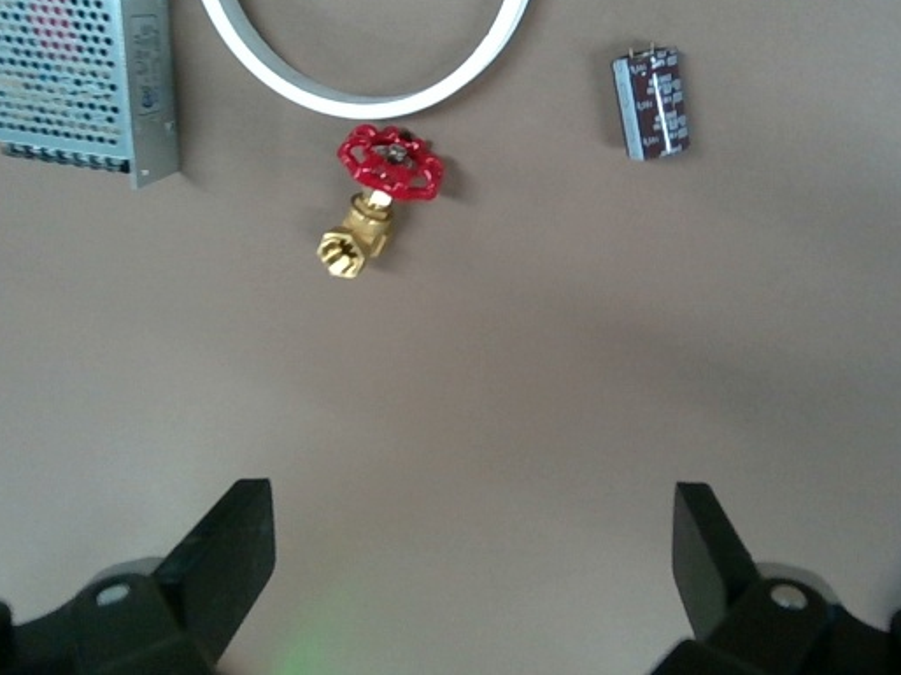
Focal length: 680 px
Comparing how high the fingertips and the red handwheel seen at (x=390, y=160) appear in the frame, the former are lower.
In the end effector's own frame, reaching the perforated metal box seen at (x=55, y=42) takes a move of 20.9 centimeters left, 15.2 centimeters up and 16.9 centimeters forward.
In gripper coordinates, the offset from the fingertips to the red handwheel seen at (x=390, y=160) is 5.0 centimeters left, 9.6 centimeters up and 16.8 centimeters forward.
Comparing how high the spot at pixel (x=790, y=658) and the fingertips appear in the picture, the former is lower.
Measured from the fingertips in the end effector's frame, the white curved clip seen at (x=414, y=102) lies 3.8 centimeters left, 12.3 centimeters up and 16.8 centimeters forward.
